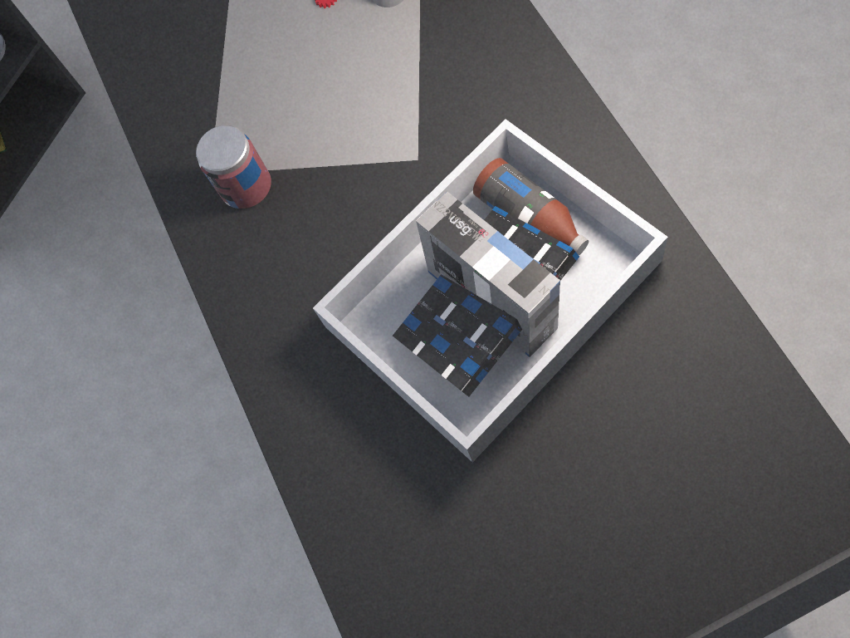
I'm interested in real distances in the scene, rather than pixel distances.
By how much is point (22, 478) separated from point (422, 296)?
4.885 feet

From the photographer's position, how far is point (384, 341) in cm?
134.4

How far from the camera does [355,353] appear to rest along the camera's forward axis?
1331mm

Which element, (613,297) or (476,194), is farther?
(476,194)

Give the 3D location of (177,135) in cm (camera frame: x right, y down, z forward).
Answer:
(-41.1, -30.4, 153.7)

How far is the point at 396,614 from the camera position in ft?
3.951

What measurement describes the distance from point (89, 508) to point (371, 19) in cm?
143.0

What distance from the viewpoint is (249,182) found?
140.5 centimetres

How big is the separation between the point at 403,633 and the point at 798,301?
146.4cm

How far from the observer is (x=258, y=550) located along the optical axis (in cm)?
220.1

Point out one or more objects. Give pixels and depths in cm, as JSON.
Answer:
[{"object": "box", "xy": [490, 268], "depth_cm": 119.1}]

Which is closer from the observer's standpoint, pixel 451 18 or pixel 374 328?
pixel 374 328

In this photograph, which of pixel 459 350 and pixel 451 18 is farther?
pixel 451 18

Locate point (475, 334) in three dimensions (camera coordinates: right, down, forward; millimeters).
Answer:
(67, 21, 1241)

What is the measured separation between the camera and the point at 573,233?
4.311 ft

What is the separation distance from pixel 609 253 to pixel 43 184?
1.945 meters

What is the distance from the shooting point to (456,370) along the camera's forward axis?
4.032 ft

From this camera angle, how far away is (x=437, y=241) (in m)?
1.228
